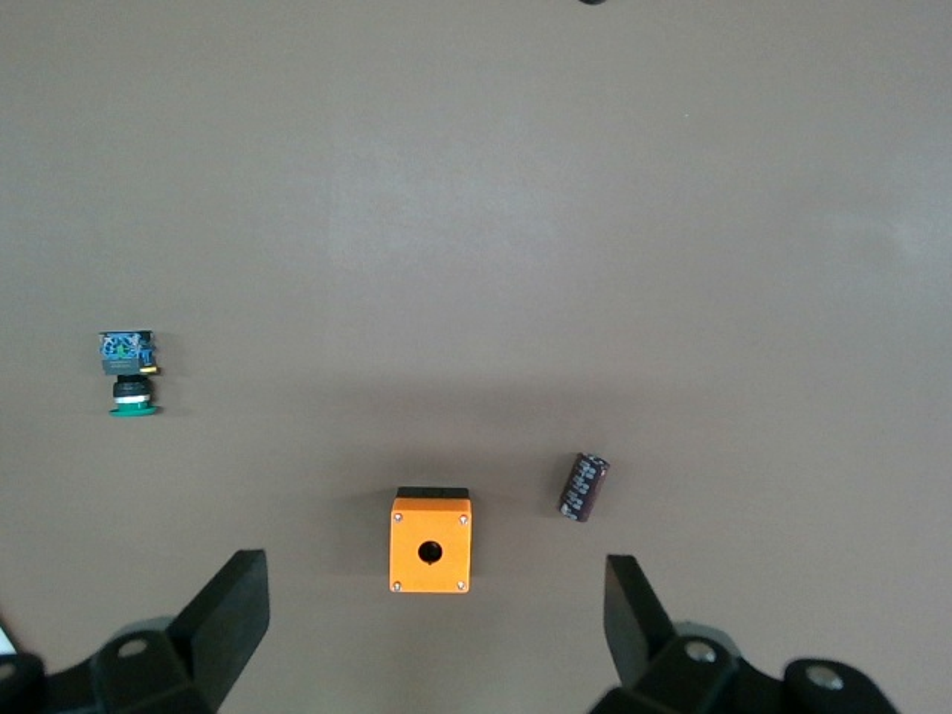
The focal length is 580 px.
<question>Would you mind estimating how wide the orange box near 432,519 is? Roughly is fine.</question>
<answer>0.07 m</answer>
